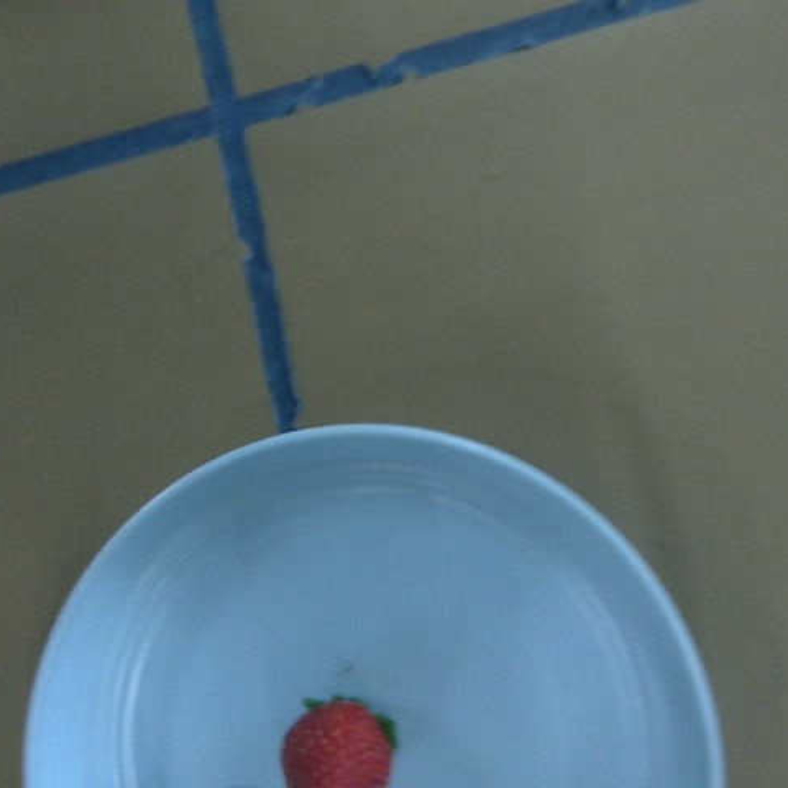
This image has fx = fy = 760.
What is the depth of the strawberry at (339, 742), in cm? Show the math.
Real size ≈ 3.4 cm
Endpoints: (284, 742), (394, 742)
Apparent size = 394 - 284 = 110 px
Depth = focal length * real size / apparent size = 760 * 3.4 / 110 = 23.5 cm
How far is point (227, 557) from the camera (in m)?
0.236
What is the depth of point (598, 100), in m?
0.239
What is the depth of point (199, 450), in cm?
24.8
